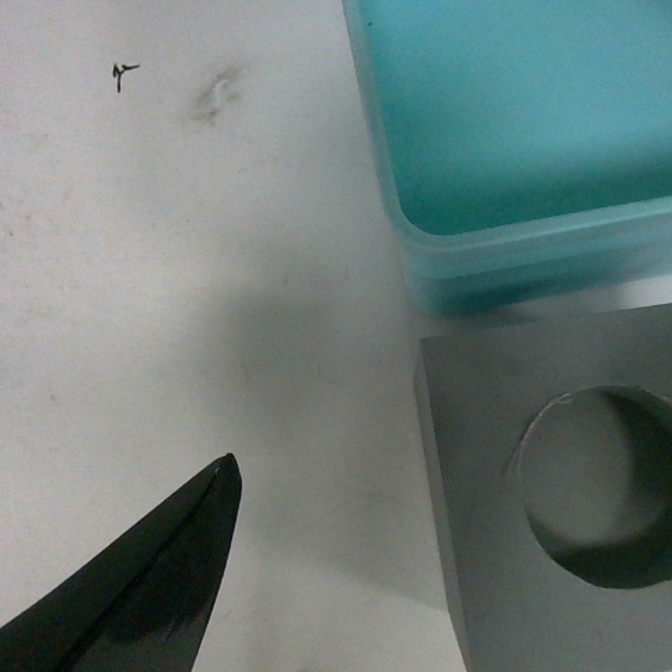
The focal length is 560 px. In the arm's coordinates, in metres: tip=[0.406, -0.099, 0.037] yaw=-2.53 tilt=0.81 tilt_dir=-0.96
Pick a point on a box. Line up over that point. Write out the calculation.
Box: at (566, 146)
Going straight down, the gripper lands at: (437, 474)
Offset right in the picture ≈ 0.063 m
Offset up in the picture ≈ 0.149 m
Picture right, in the arm's axes = (cos(yaw), sin(yaw)) = (cos(-2.53), sin(-2.53)) = (-0.819, -0.574)
Picture up, in the arm's axes = (-sin(yaw), cos(yaw)) = (0.574, -0.819)
Move = offset right · picture right + offset up · picture up = 0.063 · (-0.819, -0.574) + 0.149 · (0.574, -0.819) = (0.034, -0.158) m
Goal = tip + move = (0.406, -0.099) + (0.034, -0.158) = (0.440, -0.257) m
Length of the move = √(0.034² + (-0.158)²) = 0.162 m
Lined up already (within 0.02 m)? 0.162 ≥ 0.02, so no
